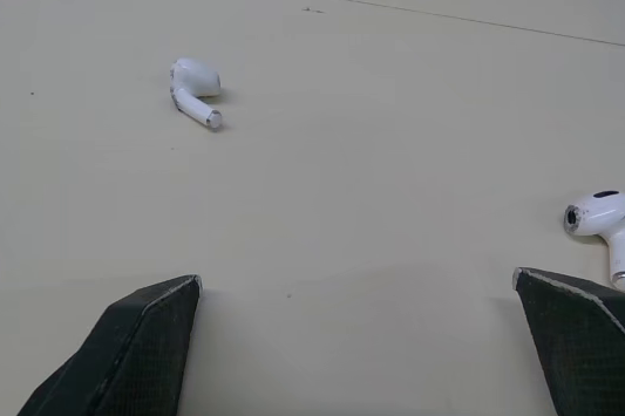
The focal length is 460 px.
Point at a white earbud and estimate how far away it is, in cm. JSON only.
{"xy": [196, 81], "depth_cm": 14.8}
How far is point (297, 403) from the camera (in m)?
0.09
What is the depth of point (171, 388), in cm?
8.2
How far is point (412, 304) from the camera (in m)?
0.11
